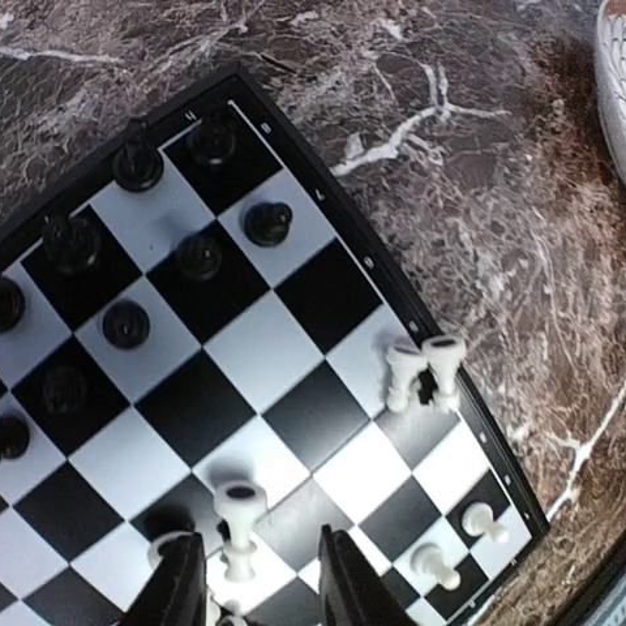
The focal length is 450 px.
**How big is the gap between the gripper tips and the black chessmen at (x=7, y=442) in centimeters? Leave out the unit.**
9.4

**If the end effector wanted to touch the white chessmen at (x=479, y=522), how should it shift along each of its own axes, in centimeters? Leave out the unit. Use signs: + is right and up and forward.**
[+10.0, -6.8, +5.5]

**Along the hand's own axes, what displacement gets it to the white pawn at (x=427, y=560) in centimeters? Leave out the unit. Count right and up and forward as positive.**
[+7.5, -8.0, +4.7]

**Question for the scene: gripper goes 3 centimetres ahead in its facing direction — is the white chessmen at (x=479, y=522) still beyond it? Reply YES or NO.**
YES

